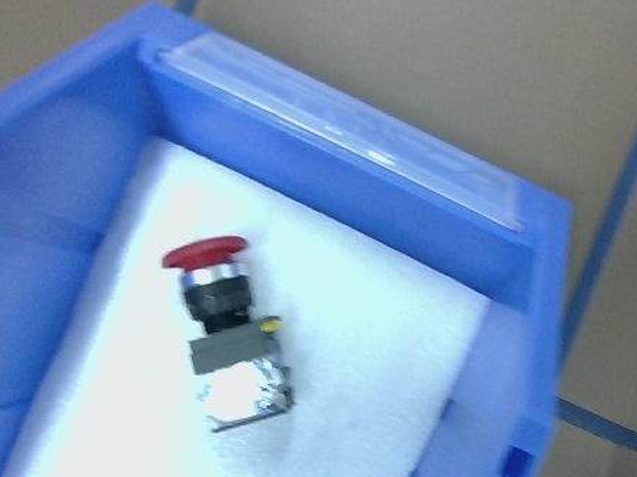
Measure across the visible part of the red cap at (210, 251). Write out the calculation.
True size ≈ 3.5 cm
Endpoints: (162, 263), (247, 243)
Size in the image = √((247 - 162)² + (263 - 243)²) = 87 px
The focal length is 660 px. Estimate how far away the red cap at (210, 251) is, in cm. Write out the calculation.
Depth = focal length × true size / size in the image = 660 × 3.5 / 87 = 26.6 cm
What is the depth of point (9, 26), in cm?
32.3
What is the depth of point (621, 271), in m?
0.345
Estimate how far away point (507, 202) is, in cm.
27.9
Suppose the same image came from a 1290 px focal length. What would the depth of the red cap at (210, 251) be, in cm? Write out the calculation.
Depth = focal length × true size / size in the image = 1290 × 3.5 / 87 = 51.9 cm
